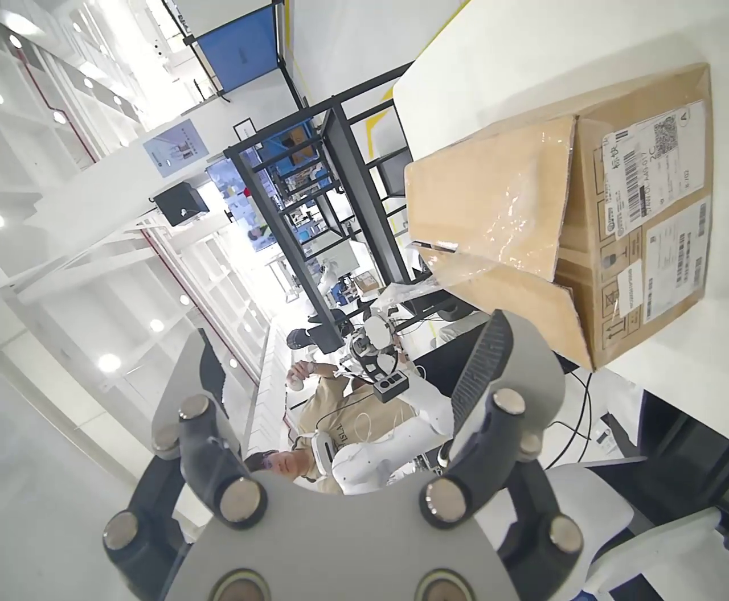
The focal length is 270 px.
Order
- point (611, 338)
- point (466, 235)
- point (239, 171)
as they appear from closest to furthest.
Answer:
point (611, 338) < point (466, 235) < point (239, 171)

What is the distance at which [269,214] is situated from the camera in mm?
835

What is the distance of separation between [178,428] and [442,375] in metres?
1.196

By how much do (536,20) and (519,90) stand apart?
0.086 m

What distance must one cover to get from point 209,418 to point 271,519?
0.033m

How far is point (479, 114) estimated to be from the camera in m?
0.463

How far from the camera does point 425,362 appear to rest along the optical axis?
4.031 feet

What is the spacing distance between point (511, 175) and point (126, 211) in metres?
3.953

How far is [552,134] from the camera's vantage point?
0.614ft

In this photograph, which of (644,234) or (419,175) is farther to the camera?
(419,175)

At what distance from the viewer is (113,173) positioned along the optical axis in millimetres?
2882

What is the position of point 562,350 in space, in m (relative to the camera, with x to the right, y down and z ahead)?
(0.227, 0.058, 0.293)

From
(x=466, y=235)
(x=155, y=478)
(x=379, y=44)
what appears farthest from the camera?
(x=379, y=44)

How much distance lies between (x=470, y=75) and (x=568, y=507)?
2.528 feet

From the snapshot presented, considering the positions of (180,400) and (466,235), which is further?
(466,235)

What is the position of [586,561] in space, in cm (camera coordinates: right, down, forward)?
(37.1, 42.1, 39.0)

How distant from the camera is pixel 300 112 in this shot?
0.800m

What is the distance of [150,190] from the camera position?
3.015 metres

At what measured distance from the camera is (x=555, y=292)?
23.8 cm

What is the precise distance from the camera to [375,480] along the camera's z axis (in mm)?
621

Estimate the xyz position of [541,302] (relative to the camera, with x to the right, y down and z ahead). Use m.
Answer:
(0.190, 0.005, 0.275)

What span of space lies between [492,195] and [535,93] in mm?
212

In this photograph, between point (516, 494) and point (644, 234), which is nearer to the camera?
point (516, 494)
